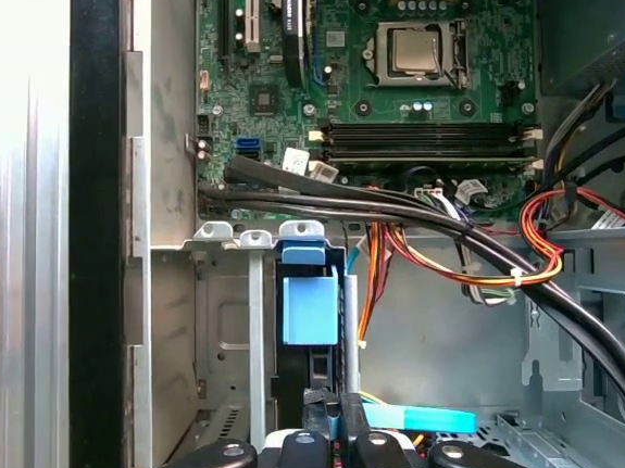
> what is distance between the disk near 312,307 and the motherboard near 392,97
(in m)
0.202 m
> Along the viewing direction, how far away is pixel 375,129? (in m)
0.302 m
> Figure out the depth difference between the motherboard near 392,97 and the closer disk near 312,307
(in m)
0.146 m
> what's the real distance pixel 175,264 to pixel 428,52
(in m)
0.228 m
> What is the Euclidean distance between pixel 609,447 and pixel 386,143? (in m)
0.225 m
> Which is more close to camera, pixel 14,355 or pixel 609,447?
pixel 609,447
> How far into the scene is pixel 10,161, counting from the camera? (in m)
0.325 m
